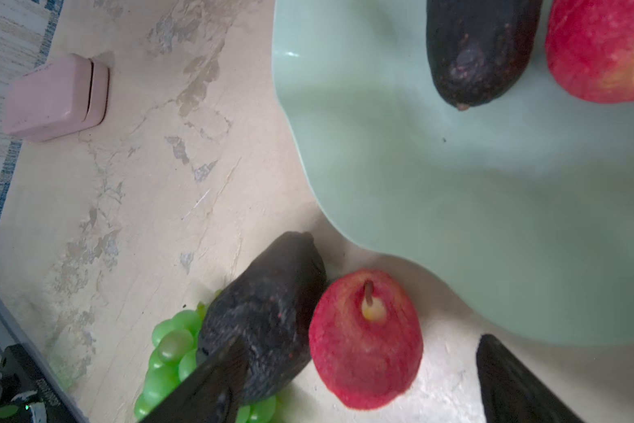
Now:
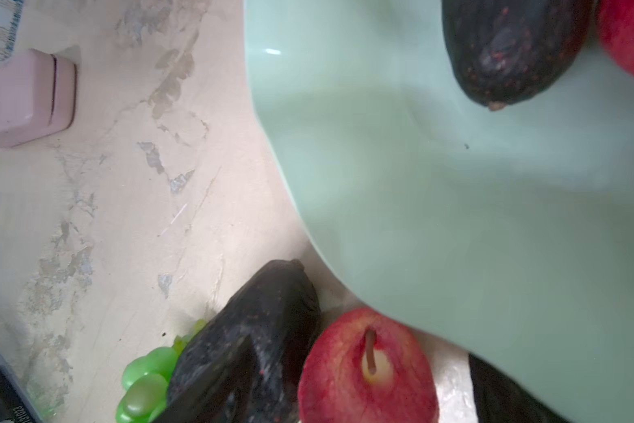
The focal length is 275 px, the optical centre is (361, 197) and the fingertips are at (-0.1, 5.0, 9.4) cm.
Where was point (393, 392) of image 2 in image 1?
[386, 325]
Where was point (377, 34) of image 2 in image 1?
[377, 47]
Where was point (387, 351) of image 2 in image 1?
[382, 298]
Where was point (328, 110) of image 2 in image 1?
[337, 103]
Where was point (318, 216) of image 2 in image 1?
[329, 182]
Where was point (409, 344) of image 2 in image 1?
[399, 294]
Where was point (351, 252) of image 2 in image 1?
[348, 210]
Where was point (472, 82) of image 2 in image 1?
[443, 87]
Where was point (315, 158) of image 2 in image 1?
[326, 137]
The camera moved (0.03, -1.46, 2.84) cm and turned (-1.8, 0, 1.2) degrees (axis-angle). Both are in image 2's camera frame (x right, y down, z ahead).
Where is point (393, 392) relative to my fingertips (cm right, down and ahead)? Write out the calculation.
In image 1: (386, 325)
Lens distortion: small
Corrected for the turn = (386, 325) rotated by (1.8, 0, -1.2) degrees = (388, 314)
Shift in y = 314 - 392 = -78 px
Pixels from centre = 314 - 197 = 117 px
Depth = (focal length * move down - pixels from centre * move ahead) / shift = (275 * (-1.46) - 117 * 2.84) / (-78) = (-401.5 - 332.28) / (-78) = -733.78 / (-78) = 9.4 cm
Right of the camera: about 1.1 cm
Down from the camera: about 6.3 cm
Offset = (right, down, depth) - fingertips = (1.1, 6.3, 9.4) - (-0.1, 5.0, 9.4) = (1.2, 1.3, 0.0) cm
Would closing now pinch that exact spot? maybe
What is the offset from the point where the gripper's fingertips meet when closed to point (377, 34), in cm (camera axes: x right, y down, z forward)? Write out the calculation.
In image 1: (377, 47)
Lens distortion: small
Corrected for the turn = (377, 47) rotated by (1.8, 0, -1.2) degrees = (374, 35)
Shift in x = 374 - 377 = -3 px, too small to triangulate
Estimated depth: about 12.9 cm
Right of the camera: about 0.7 cm
Down from the camera: about -7.2 cm
Offset = (right, down, depth) - fingertips = (0.7, -7.2, 12.9) - (-0.1, 5.0, 9.4) = (0.8, -12.2, 3.5) cm
Would closing now pinch that exact spot? no
